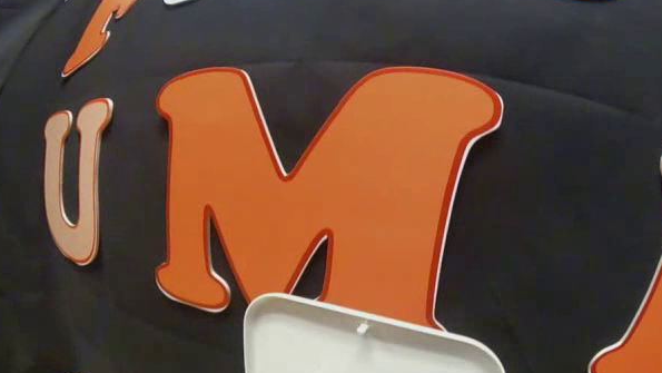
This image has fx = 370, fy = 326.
Ranking the spot at x=165, y=212 and the spot at x=444, y=206 by depth, the farther comes out as the spot at x=165, y=212.
Of the two, the spot at x=447, y=12 and the spot at x=391, y=365, the farther is the spot at x=447, y=12.
The spot at x=532, y=216 lies at roughly 266 mm from the camera.
Measured point to point, the spot at x=391, y=365 and the spot at x=532, y=216 are 184 mm apart.
From the lens, the spot at x=639, y=324 is about 222 mm away.
In camera coordinates, the spot at x=525, y=204 has a depth of 268 mm.
The straight-line distance between the spot at x=444, y=206 and the spot at x=165, y=212 is 314 mm.
